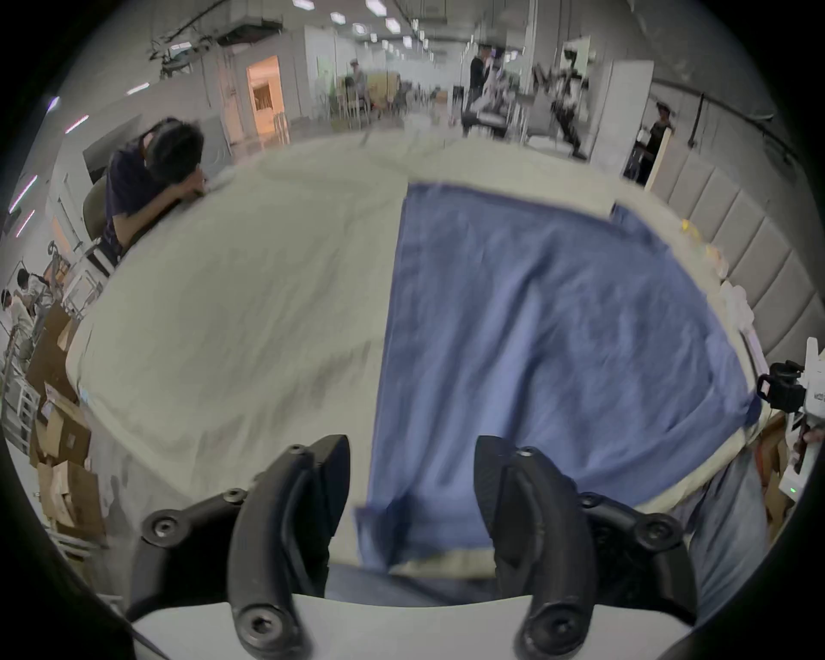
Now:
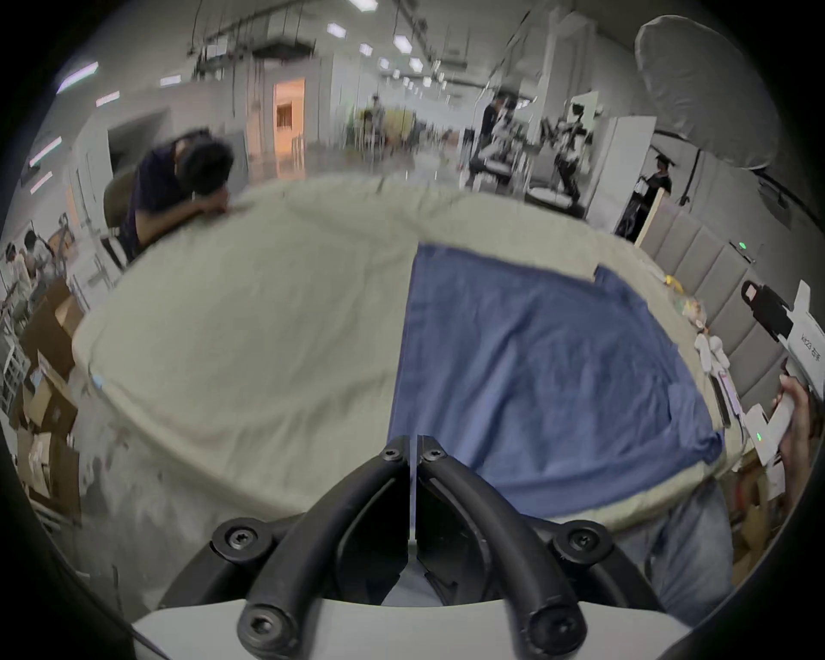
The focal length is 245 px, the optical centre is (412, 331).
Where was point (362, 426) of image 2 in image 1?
[341, 415]
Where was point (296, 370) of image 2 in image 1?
[261, 348]
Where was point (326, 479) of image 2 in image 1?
hidden
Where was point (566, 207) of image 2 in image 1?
[568, 154]
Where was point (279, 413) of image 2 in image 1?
[242, 406]
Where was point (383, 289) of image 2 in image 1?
[365, 238]
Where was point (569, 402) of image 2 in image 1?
[610, 361]
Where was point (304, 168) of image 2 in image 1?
[289, 143]
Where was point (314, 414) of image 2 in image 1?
[281, 404]
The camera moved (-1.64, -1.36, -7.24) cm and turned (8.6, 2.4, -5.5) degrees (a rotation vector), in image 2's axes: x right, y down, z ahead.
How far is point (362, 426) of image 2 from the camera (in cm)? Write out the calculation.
In image 1: (341, 415)
Lens distortion: small
Corrected for the turn = (341, 415) rotated by (-8.6, -2.4, 5.5) degrees = (314, 452)
Disparity in x = 314 - 362 = -48 px
Pixels from centre = 314 - 412 = -98 px
Depth = (focal length * move right - pixels from centre * move ahead) / disparity = (245 * (-1.64) - (-98) * (-7.24)) / (-48) = (-401.8 - 709.52) / (-48) = -1111.32 / (-48) = 23.2 cm
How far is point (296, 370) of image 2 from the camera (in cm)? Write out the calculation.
In image 1: (261, 348)
Lens distortion: too large to triangulate
Depth by eye ≈ 26.2 cm
